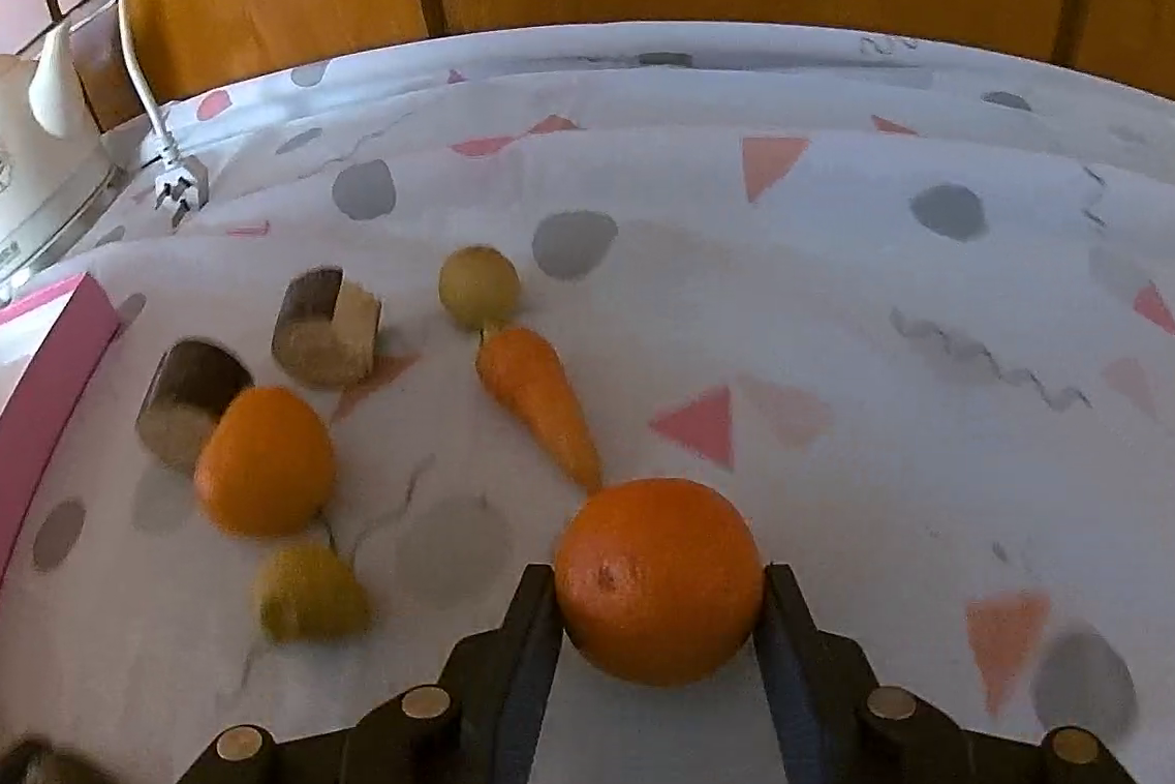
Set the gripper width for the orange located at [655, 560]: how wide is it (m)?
0.04 m
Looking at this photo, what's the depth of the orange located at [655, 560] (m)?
0.10 m
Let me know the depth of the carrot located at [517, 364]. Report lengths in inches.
6 in
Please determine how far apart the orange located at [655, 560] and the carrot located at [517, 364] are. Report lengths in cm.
8 cm
